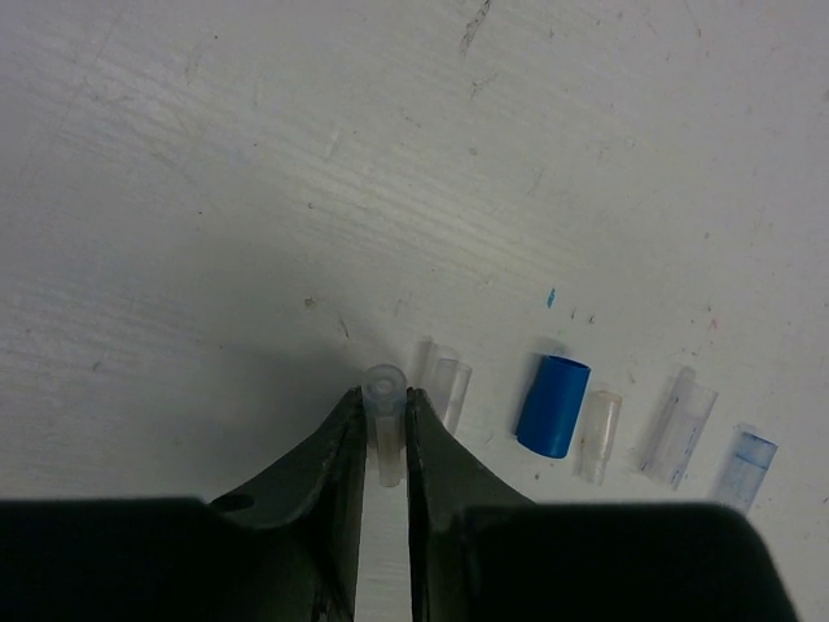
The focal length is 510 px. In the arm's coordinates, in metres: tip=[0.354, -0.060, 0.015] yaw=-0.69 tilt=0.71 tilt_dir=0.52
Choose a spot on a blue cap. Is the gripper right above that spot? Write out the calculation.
Blue cap: at (551, 408)
Where the gripper would land: (390, 392)
Offset right in the image ≈ 0.050 m
Offset up in the image ≈ -0.008 m
Image right, in the arm's axes = (cos(yaw), sin(yaw)) = (cos(-0.69), sin(-0.69)) = (0.771, -0.637)
Image up, in the arm's axes = (-sin(yaw), cos(yaw)) = (0.637, 0.771)
Move = offset right × image right + offset up × image up = 0.050 × (0.771, -0.637) + (-0.008) × (0.637, 0.771) = (0.033, -0.038) m
Target = tip + move = (0.354, -0.060) + (0.033, -0.038) = (0.387, -0.098) m
Length of the move = √(0.033² + (-0.038)²) = 0.050 m
Lined up (within 0.02 m)? 0.050 ≥ 0.02, so no
